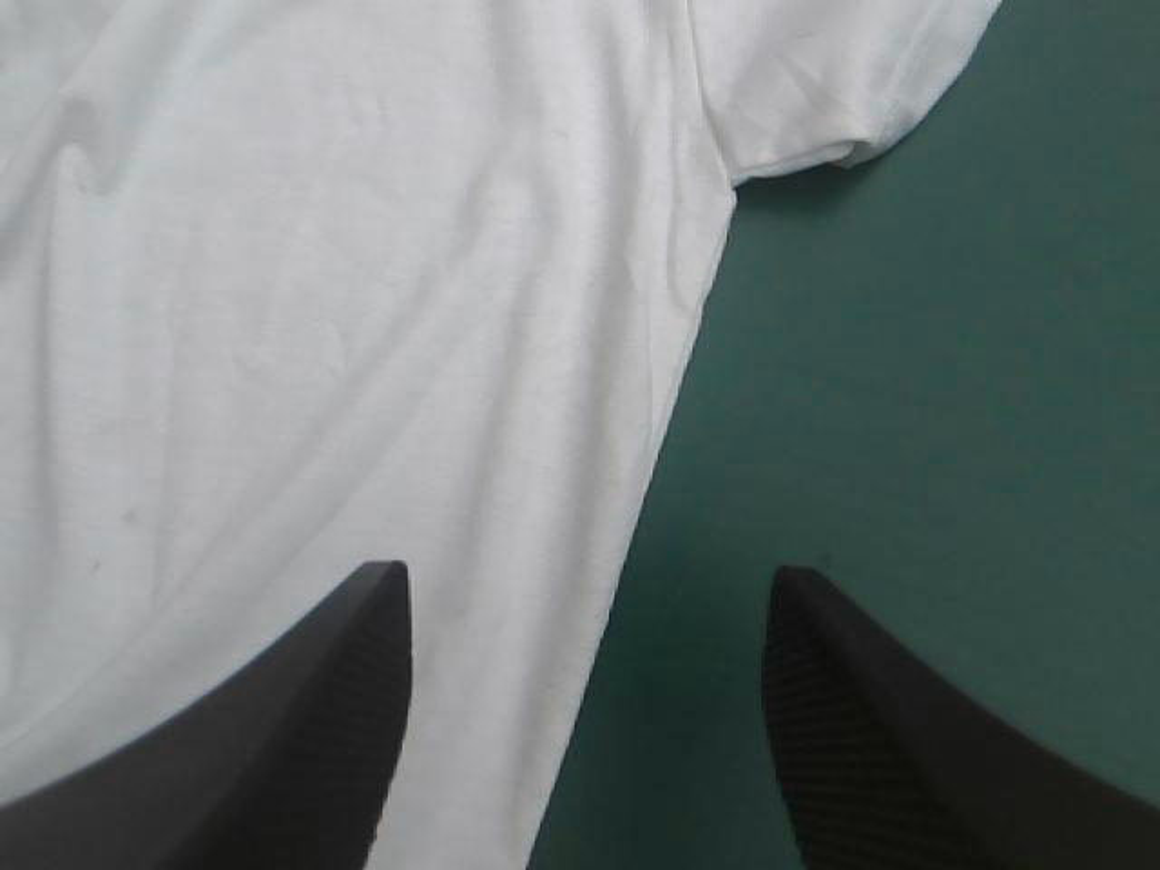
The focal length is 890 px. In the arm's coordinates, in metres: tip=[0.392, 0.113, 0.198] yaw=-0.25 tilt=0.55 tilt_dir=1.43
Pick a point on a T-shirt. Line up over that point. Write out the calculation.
T-shirt: at (356, 267)
Where the gripper would land: (610, 597)
Gap right in the picture ≈ -0.072 m
Gap up in the picture ≈ 0.089 m
Picture right, in the arm's axes = (cos(yaw), sin(yaw)) = (cos(-0.25), sin(-0.25)) = (0.969, -0.247)
Picture up, in the arm's axes = (-sin(yaw), cos(yaw)) = (0.247, 0.969)
Move = gap right × picture right + gap up × picture up = -0.072 × (0.969, -0.247) + 0.089 × (0.247, 0.969) = (-0.048, 0.104) m
New position = tip + move = (0.392, 0.113) + (-0.048, 0.104) = (0.344, 0.217) m
Length of the move = √((-0.048)² + 0.104²) = 0.115 m
Already lined up (within 0.02 m)? 0.115 ≥ 0.02, so no
